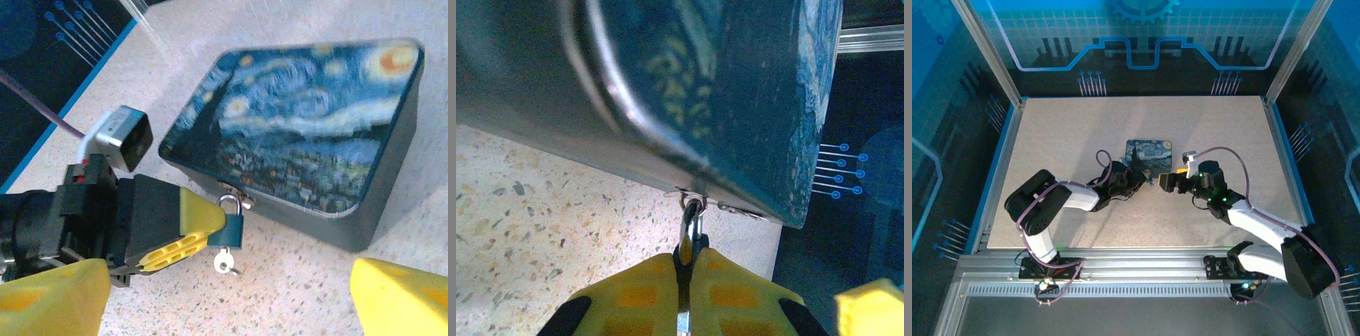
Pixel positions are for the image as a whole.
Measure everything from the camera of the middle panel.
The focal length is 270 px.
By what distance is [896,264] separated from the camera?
21.01 inches

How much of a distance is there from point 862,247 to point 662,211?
22.73 inches

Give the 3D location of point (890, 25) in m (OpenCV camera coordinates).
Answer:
(0.456, -0.308, 0.583)

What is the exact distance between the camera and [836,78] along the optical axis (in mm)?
653

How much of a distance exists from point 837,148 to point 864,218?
163mm

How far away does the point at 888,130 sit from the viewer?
582mm

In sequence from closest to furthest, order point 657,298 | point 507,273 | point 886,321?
point 657,298
point 507,273
point 886,321

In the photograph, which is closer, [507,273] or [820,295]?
[507,273]

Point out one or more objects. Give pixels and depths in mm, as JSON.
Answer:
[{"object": "padlock", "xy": [692, 234], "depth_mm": 86}]

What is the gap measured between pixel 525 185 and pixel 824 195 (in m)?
0.652

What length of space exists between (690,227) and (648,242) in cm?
7.9

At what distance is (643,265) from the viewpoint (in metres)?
0.079

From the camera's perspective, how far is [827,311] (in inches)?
22.47

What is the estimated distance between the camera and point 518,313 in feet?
0.311

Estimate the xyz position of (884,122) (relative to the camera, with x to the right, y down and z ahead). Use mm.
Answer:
(446, -99, 589)

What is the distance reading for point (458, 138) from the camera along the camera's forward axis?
72 millimetres

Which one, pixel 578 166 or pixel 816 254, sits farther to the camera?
pixel 816 254

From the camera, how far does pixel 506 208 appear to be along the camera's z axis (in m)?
0.086
